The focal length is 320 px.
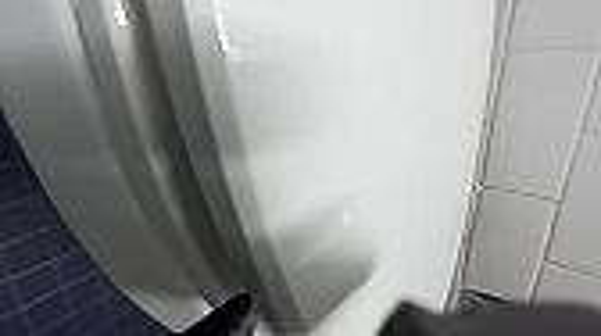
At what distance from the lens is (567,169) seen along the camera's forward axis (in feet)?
1.127

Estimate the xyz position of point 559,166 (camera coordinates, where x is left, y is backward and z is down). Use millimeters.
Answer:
(-286, -347, -12)

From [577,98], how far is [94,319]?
2.462 feet

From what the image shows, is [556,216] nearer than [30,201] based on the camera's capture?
Yes

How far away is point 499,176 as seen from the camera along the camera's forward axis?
38.5cm

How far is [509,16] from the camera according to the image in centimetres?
33.8

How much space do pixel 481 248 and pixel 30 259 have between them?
631 mm

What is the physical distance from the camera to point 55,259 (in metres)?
0.488

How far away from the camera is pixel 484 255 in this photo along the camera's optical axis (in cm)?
42.2

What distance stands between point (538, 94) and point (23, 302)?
2.360 feet

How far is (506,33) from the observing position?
0.343 m

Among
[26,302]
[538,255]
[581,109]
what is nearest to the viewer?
[581,109]

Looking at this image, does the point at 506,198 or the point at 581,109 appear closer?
the point at 581,109

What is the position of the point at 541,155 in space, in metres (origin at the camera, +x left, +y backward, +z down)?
(-0.272, -0.353, -0.024)

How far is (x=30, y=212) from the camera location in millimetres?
452

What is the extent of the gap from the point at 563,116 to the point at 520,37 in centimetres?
9.4

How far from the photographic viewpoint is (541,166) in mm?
356

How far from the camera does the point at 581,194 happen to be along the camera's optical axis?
34.2 cm

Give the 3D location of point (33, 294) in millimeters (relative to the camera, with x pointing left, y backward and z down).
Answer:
(390, -472, 175)

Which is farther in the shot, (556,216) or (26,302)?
(26,302)

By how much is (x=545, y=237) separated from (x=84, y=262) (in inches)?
26.04

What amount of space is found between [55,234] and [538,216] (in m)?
0.657

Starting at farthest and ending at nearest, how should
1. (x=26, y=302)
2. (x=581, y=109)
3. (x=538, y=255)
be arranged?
(x=26, y=302), (x=538, y=255), (x=581, y=109)
